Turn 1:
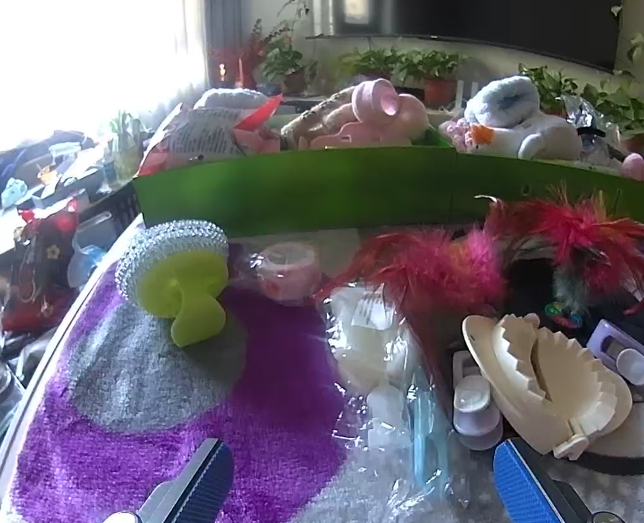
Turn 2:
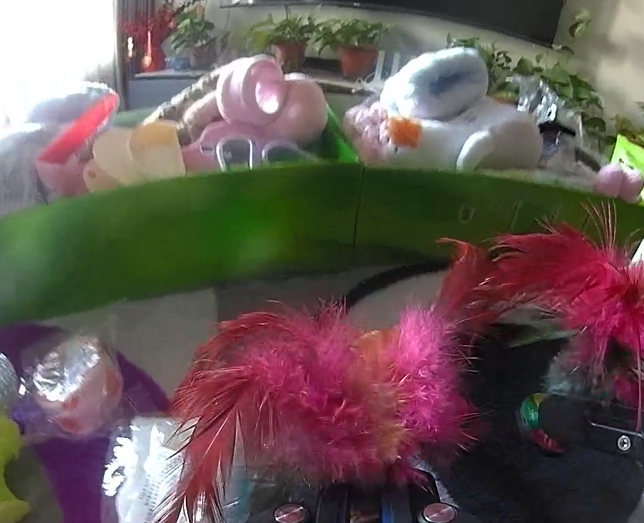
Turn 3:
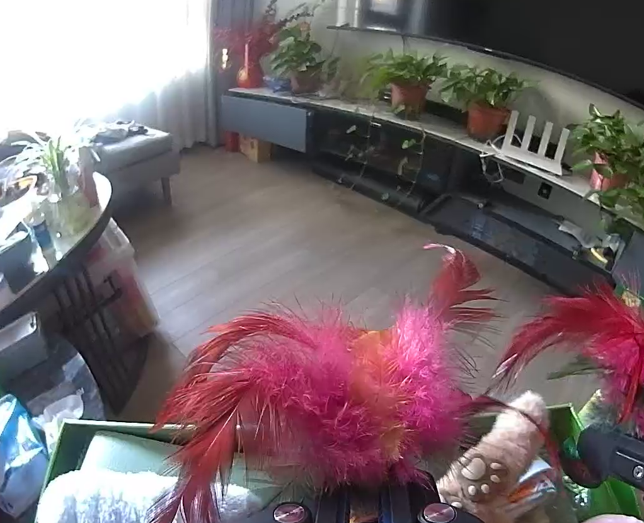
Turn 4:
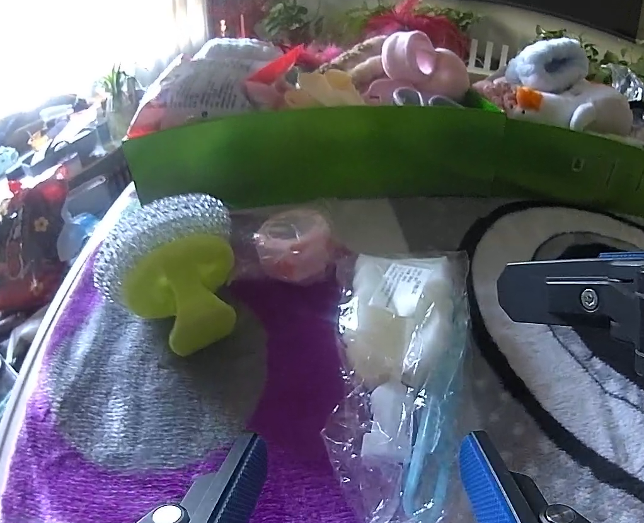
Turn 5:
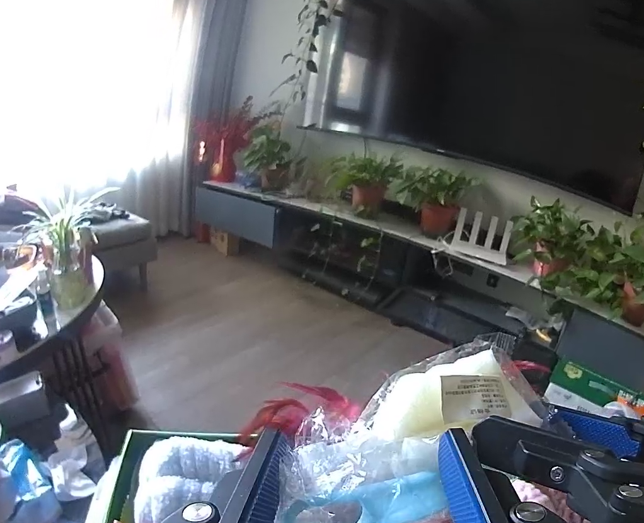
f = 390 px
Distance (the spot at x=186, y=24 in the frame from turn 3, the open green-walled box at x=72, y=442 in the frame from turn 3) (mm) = 2449
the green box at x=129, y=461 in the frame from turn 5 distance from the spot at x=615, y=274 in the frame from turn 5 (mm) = 1330
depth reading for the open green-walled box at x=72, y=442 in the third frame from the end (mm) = 145
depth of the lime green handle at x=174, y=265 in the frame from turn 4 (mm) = 163
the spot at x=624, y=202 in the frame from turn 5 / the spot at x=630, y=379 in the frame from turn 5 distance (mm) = 643
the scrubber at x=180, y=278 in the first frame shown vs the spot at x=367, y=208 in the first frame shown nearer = scrubber at x=180, y=278 in the first frame shown
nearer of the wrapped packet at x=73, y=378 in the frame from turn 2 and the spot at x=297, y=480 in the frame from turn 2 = spot at x=297, y=480 in the frame from turn 2
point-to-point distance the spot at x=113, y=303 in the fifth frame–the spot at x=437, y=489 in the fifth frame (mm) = 1787
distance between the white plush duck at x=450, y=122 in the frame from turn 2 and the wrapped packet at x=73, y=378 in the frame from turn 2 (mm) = 274
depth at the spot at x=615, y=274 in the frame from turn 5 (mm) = 996
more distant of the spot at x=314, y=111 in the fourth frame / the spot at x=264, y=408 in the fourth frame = spot at x=314, y=111 in the fourth frame
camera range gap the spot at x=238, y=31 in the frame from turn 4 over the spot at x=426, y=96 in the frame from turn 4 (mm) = 1771
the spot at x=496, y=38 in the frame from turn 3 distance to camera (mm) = 1176
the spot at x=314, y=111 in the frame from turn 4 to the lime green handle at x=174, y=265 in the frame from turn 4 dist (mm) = 136
